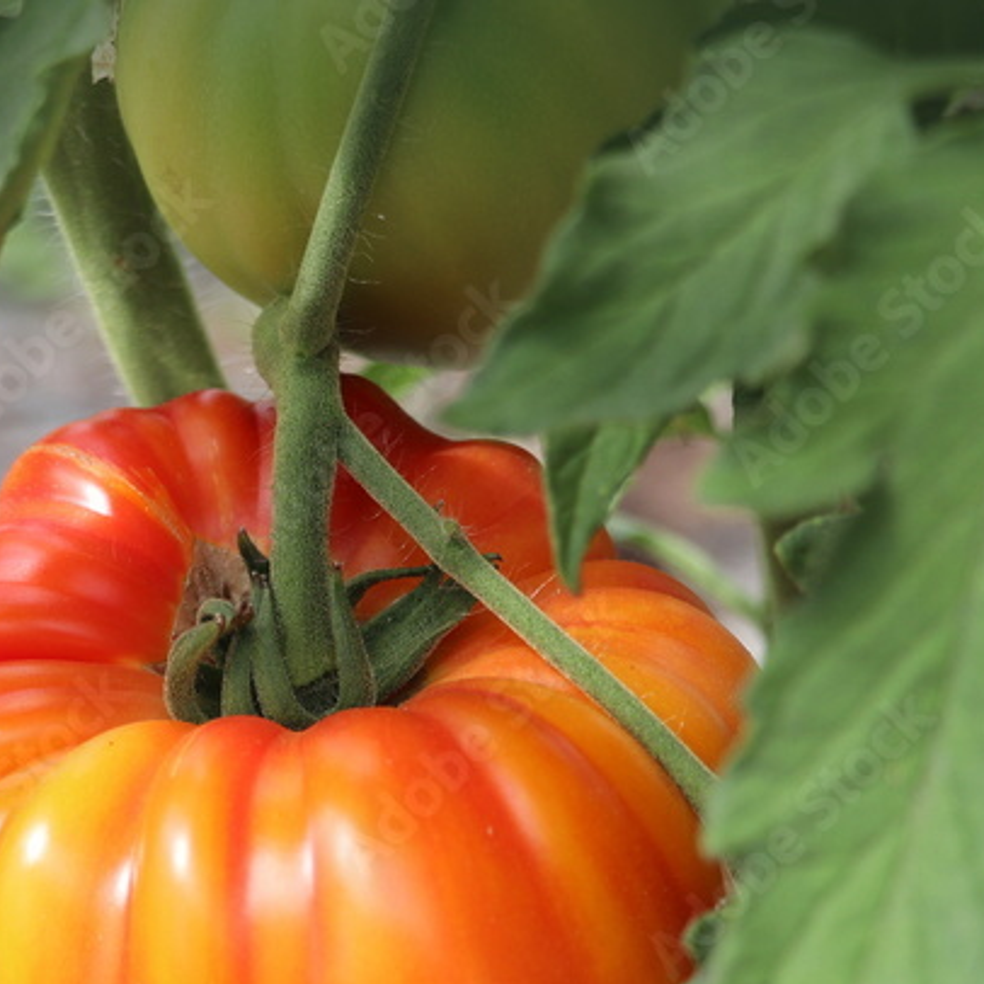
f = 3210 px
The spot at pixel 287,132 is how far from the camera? 14.0 inches
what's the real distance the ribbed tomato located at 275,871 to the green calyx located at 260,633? 1.4 inches
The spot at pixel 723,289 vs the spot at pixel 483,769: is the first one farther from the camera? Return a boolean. False
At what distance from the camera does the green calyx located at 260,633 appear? 15.0 inches
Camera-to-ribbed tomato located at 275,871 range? 14.0 inches
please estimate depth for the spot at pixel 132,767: 14.7 inches
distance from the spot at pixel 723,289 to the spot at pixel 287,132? 3.7 inches
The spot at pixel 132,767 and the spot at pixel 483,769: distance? 1.7 inches
